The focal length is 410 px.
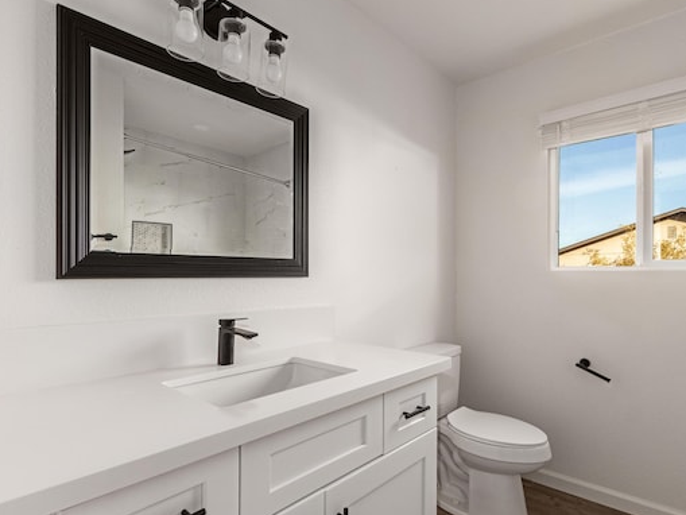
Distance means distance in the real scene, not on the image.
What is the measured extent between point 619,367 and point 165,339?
2.13 meters

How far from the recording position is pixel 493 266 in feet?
8.15

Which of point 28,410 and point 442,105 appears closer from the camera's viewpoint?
point 28,410

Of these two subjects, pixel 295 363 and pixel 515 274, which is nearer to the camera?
pixel 295 363

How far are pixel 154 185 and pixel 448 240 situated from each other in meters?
1.85

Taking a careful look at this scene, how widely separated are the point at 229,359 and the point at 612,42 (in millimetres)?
2405

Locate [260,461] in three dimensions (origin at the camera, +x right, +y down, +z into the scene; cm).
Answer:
(-17, 41, 82)

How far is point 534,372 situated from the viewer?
231 centimetres

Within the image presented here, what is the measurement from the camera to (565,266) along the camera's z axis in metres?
2.29

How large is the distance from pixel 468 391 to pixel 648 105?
72.0 inches

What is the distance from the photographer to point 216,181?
139 centimetres

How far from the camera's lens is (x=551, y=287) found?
88.9 inches

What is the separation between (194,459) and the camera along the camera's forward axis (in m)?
0.69

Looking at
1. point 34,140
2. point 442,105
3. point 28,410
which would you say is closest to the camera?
point 28,410

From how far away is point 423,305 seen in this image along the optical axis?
93.3 inches

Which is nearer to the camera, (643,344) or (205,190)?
(205,190)

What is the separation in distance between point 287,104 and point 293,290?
730 mm

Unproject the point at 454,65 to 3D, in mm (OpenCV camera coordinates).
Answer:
(670, -1146, 2446)

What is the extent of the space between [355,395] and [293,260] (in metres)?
0.73

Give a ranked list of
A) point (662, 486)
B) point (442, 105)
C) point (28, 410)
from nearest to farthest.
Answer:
1. point (28, 410)
2. point (662, 486)
3. point (442, 105)

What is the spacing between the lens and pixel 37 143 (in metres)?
1.04

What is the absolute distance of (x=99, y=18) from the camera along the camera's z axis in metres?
1.14

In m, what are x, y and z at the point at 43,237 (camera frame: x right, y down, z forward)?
(-0.75, -0.05, 1.04)
